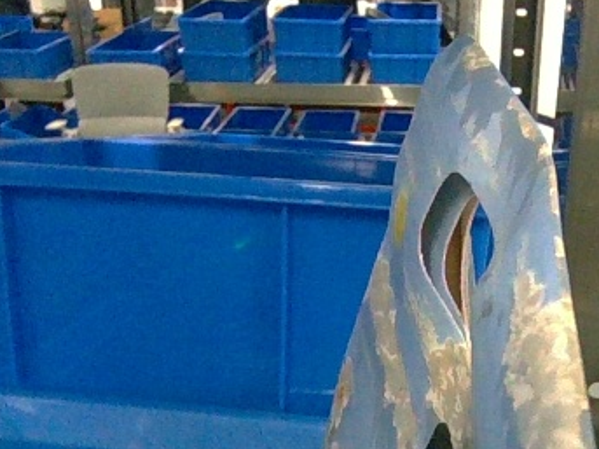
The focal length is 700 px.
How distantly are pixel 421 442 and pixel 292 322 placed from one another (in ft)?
1.161

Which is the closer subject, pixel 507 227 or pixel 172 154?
pixel 507 227

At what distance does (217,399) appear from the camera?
485mm

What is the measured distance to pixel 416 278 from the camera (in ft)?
0.443

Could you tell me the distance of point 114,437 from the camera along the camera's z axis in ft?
1.586

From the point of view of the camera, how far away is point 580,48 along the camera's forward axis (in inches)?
9.63

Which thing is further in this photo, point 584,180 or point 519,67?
point 519,67

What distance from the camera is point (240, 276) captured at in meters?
0.466

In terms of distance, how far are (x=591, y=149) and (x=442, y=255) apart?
151mm

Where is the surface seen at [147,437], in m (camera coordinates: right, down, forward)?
(-0.100, 0.143, 0.478)

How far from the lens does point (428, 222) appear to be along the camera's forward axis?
0.442ft

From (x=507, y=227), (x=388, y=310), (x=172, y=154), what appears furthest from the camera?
(x=172, y=154)

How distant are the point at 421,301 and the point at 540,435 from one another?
0.227 feet

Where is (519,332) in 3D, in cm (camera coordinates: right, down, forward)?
(2.3, 1.1, 7.0)

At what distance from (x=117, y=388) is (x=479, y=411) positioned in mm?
456

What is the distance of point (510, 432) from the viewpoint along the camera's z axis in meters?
0.067

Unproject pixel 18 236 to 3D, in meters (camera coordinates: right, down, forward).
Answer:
(-0.183, 0.010, 0.496)

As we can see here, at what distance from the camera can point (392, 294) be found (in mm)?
148

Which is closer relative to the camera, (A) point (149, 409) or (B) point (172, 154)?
(A) point (149, 409)

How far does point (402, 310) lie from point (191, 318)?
35.6 cm

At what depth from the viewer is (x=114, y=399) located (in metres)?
0.498

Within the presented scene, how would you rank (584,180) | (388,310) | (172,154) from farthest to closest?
(172,154)
(584,180)
(388,310)

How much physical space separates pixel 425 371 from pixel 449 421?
0.072 feet
